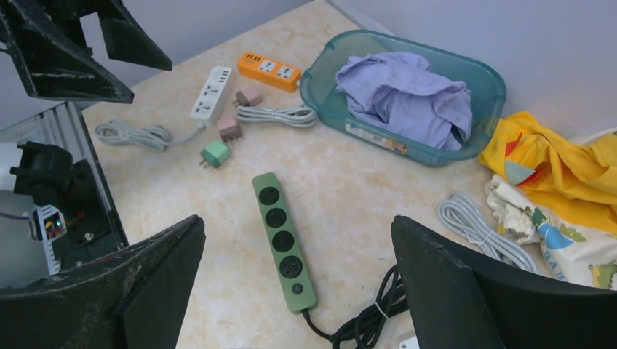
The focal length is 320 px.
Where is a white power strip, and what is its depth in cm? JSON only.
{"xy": [212, 96], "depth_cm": 69.7}
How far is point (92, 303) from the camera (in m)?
0.068
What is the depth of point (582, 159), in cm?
44.3
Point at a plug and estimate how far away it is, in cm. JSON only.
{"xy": [215, 154], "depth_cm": 62.0}
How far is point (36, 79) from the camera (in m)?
0.276
